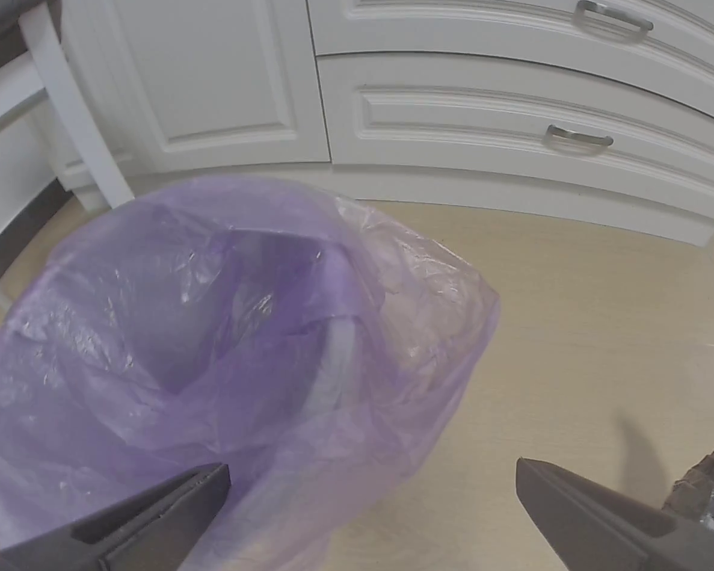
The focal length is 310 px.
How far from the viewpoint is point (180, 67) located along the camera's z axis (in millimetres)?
427

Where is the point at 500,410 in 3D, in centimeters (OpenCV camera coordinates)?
(16.0, 13.7, 31.1)

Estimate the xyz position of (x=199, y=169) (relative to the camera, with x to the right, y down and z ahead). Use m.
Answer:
(-0.323, -0.241, 0.590)

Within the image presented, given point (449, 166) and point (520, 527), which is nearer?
point (520, 527)

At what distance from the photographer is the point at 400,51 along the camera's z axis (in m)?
0.374

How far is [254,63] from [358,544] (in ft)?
2.073

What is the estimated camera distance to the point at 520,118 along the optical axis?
40.4 centimetres

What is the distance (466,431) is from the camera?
0.301 metres

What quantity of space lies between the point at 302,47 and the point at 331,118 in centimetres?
11.7

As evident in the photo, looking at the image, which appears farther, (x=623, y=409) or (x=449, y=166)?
(x=449, y=166)

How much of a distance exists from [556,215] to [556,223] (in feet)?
0.061

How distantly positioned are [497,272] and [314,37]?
1.415 feet

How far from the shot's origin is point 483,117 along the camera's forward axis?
419 millimetres

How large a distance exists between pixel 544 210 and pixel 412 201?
247 mm

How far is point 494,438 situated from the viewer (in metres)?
0.290

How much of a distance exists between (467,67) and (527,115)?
0.374ft

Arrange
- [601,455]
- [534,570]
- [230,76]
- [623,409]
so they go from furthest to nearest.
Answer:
[230,76] > [623,409] > [601,455] > [534,570]

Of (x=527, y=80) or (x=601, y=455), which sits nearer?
(x=601, y=455)

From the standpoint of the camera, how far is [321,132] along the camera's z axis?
49.2 centimetres

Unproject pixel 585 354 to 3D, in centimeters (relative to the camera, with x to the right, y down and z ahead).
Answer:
(29.7, 8.4, 34.1)

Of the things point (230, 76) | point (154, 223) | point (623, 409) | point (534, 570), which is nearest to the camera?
point (154, 223)

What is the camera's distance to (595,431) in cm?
27.6

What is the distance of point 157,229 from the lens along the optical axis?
16.7 centimetres
